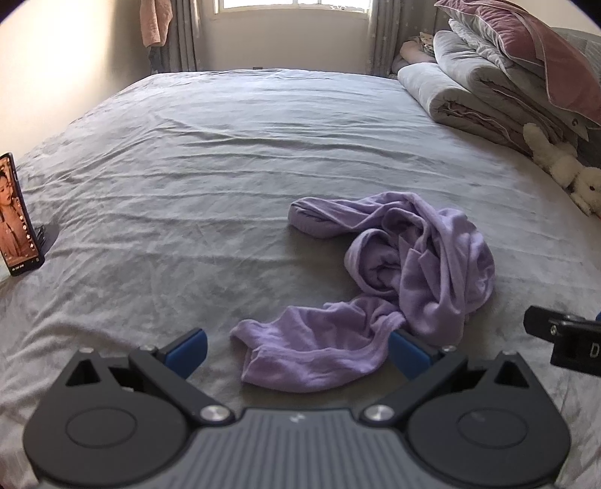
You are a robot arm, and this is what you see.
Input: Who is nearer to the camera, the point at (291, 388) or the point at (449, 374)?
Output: point at (449, 374)
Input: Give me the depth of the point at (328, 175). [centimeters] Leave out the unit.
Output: 38.8
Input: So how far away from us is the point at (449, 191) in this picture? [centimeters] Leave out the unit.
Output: 38.3
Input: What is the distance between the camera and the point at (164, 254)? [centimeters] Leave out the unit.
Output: 27.0
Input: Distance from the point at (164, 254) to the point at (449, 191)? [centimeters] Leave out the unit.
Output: 40.7
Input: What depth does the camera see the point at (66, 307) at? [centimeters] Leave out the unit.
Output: 21.3
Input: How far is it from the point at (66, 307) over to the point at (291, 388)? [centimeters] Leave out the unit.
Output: 23.7
